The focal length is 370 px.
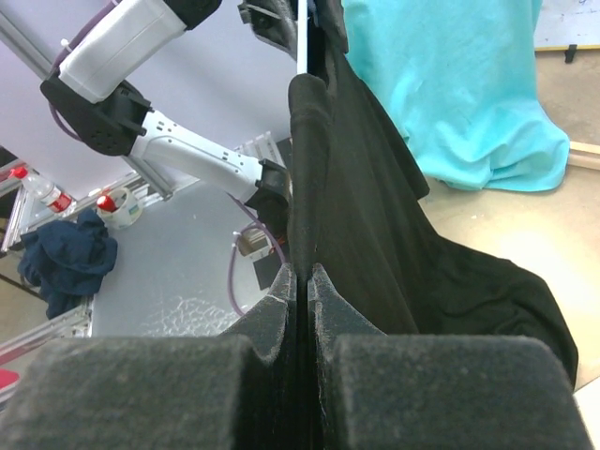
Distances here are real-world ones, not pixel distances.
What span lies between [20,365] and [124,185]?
1.579ft

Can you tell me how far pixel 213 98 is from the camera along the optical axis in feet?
2.664

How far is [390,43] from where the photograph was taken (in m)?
0.486

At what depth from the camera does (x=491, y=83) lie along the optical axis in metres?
0.580

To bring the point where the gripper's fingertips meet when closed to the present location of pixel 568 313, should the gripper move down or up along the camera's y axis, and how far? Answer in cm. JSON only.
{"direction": "down", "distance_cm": 9.7}

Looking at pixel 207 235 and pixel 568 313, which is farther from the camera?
pixel 207 235

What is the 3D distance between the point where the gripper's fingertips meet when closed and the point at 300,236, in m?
0.022

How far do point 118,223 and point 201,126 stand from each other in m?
0.317

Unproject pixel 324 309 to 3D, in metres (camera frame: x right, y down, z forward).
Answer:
(0.005, 0.020, 0.094)

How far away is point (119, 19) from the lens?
37.4 cm

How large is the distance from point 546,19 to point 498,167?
1.194ft

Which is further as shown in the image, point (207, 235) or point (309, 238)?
point (207, 235)

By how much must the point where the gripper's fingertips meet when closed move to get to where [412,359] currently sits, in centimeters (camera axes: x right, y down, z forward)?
(1.1, -0.4, -11.7)

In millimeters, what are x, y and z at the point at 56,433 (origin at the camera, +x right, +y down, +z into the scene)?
(-20, 16, 29)

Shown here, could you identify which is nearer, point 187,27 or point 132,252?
point 187,27

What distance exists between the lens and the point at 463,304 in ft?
1.675

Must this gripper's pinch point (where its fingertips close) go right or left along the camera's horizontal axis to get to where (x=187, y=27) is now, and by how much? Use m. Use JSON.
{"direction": "left", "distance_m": 0.122}

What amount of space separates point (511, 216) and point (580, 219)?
9.3cm

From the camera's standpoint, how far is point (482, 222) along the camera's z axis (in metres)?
0.603

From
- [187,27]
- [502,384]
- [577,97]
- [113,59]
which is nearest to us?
[502,384]

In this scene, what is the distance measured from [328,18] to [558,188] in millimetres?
529

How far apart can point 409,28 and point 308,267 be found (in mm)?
460

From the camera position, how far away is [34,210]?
3.780 ft

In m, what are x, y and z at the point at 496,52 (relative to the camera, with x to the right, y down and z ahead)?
(0.284, -0.266, 0.543)

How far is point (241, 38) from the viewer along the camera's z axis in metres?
0.731

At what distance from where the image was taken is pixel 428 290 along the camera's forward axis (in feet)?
1.744

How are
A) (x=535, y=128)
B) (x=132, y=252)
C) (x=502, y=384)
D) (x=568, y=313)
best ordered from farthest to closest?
(x=132, y=252), (x=535, y=128), (x=568, y=313), (x=502, y=384)
